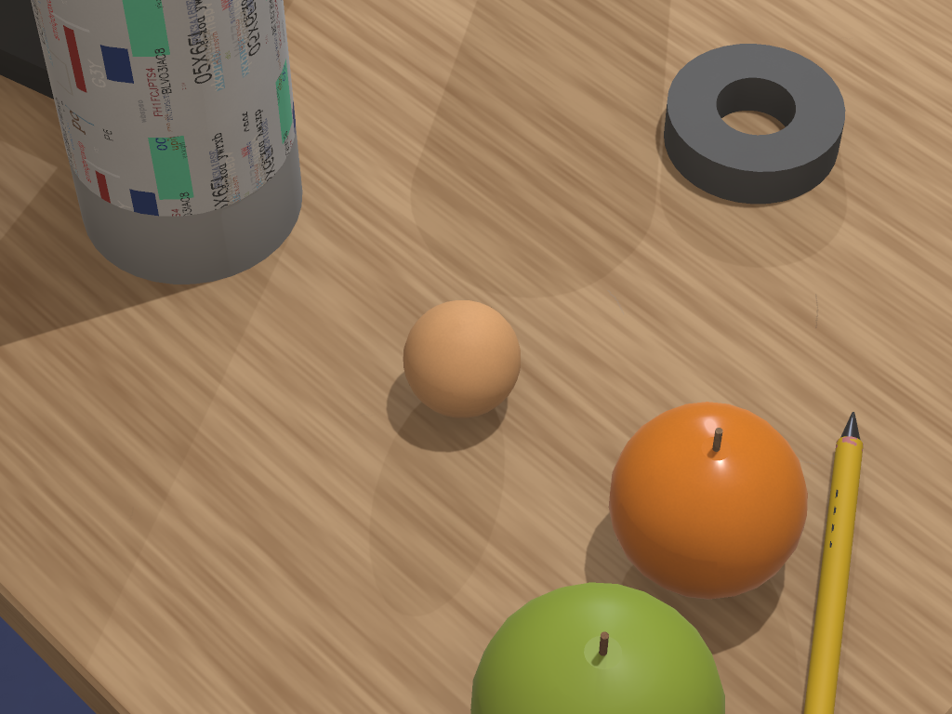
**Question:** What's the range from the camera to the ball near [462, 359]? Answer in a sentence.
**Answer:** The distance from the camera to the ball near [462, 359] comes out to 72.0 cm.

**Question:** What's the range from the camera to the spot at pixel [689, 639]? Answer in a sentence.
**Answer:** The distance from the camera to the spot at pixel [689, 639] comes out to 62.4 cm.

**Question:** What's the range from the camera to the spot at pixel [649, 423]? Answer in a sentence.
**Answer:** The distance from the camera to the spot at pixel [649, 423] comes out to 68.8 cm.

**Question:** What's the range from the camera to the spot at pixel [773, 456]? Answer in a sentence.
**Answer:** The distance from the camera to the spot at pixel [773, 456] comes out to 67.2 cm.

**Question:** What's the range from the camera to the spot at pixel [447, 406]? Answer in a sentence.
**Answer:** The distance from the camera to the spot at pixel [447, 406] comes out to 72.9 cm.

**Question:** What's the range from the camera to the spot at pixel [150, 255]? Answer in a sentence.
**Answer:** The distance from the camera to the spot at pixel [150, 255] comes out to 77.8 cm.

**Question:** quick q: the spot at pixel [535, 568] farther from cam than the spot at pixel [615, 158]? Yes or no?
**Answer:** No.

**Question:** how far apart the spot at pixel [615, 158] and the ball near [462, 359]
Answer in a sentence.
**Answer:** The vector from the spot at pixel [615, 158] to the ball near [462, 359] has a length of 15.0 cm.

